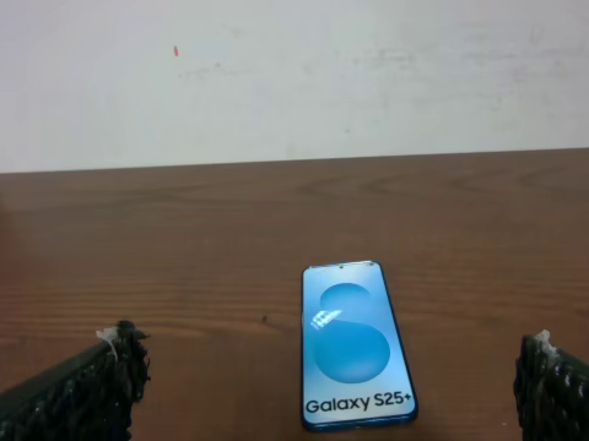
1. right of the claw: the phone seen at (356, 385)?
yes
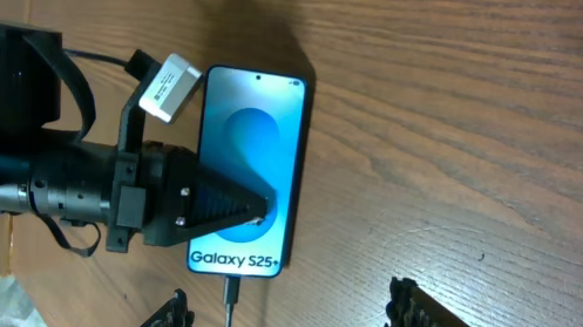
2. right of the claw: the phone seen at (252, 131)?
no
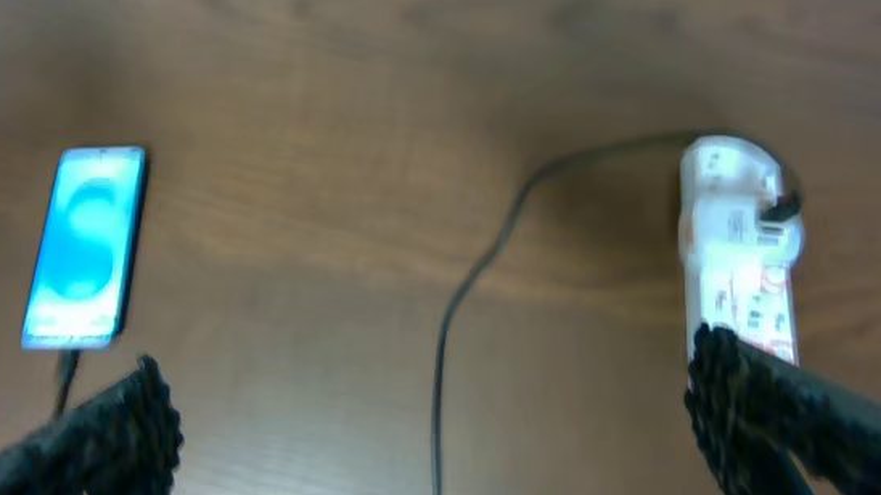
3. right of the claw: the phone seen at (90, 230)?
no
